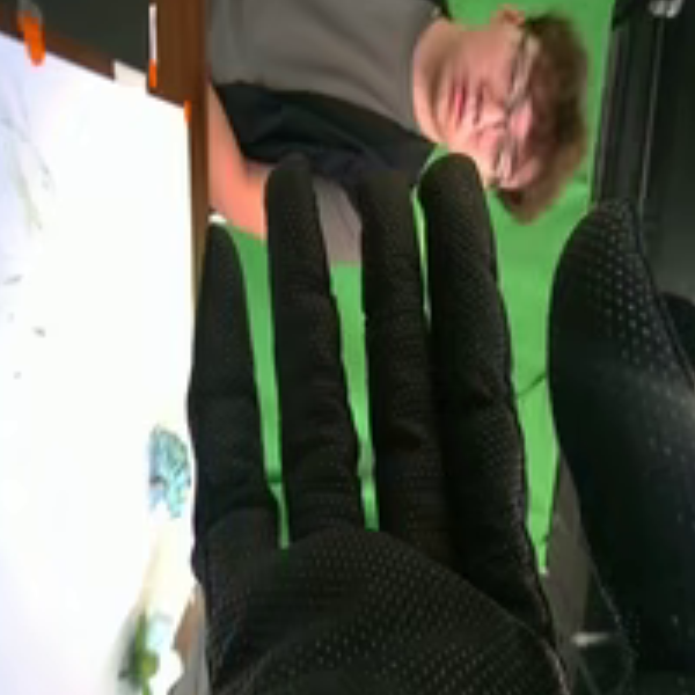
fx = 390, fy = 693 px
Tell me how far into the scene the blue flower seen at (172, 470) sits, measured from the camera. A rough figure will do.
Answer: about 14 in
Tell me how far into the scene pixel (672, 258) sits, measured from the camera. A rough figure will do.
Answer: about 85 in
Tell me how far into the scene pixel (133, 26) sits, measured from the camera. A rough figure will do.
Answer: about 12 in
